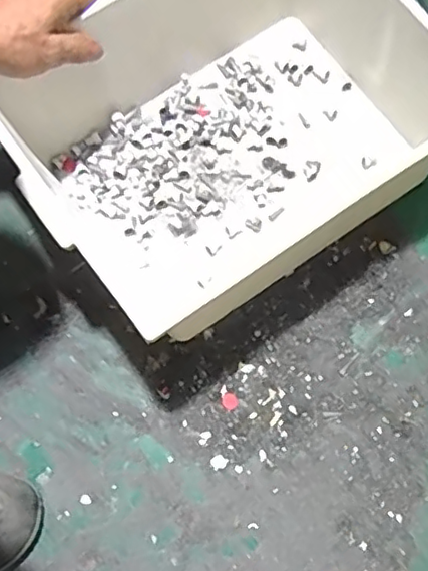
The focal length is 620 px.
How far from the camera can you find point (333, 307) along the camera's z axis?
591 millimetres

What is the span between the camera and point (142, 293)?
59.7 cm

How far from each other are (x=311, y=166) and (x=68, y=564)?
1.447ft

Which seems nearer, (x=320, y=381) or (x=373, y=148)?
(x=320, y=381)

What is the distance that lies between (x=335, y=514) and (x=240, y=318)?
20.2cm

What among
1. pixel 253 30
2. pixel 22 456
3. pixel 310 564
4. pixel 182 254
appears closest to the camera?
pixel 310 564

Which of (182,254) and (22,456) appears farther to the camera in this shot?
(182,254)

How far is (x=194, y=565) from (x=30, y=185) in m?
0.34

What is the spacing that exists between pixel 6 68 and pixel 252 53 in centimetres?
26.4

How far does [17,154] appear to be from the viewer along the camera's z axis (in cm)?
54.0

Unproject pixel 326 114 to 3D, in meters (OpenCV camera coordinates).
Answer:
(0.116, -0.170, 0.659)

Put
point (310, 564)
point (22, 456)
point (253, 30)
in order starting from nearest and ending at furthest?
point (310, 564)
point (22, 456)
point (253, 30)

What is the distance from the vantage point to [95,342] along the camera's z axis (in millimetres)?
595

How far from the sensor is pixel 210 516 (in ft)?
1.74

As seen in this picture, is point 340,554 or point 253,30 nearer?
point 340,554

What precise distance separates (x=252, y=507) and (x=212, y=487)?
0.130 feet

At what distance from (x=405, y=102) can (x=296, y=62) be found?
130mm

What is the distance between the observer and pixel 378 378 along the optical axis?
22.25 inches

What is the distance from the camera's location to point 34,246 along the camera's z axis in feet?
2.09

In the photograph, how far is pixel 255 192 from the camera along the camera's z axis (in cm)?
63.3

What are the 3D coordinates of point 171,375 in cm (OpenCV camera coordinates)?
(-3.9, 8.5, 57.6)

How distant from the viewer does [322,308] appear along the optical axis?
591mm

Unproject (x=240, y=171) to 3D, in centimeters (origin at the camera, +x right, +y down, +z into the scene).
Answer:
(2.8, -11.1, 64.4)
